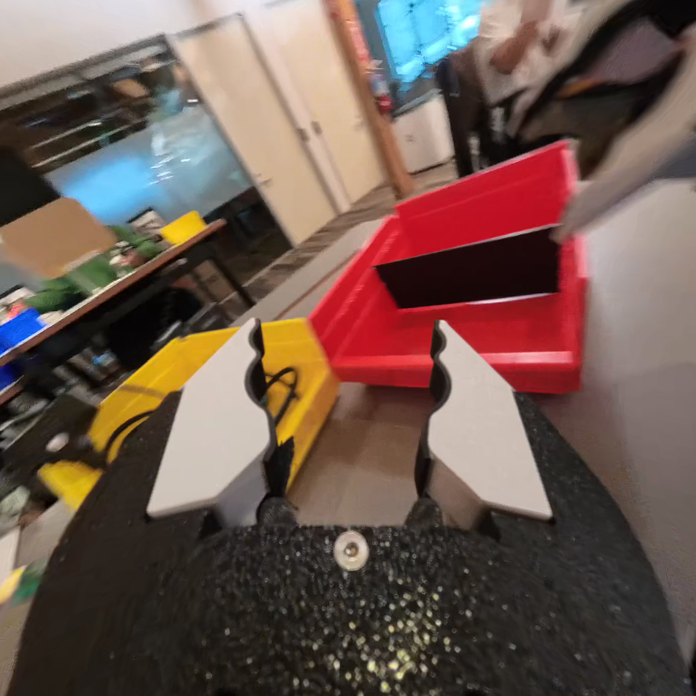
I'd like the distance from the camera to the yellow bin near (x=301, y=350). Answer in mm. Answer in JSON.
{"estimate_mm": 322}
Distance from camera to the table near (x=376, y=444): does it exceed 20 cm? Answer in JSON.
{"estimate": true}
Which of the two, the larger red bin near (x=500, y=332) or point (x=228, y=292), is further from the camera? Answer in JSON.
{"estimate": "point (x=228, y=292)"}
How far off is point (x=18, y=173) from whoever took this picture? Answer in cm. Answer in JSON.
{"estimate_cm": 109.5}
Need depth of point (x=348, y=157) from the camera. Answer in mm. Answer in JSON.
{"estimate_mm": 4498}
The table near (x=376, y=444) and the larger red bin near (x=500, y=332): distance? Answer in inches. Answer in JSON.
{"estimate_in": 6.6}
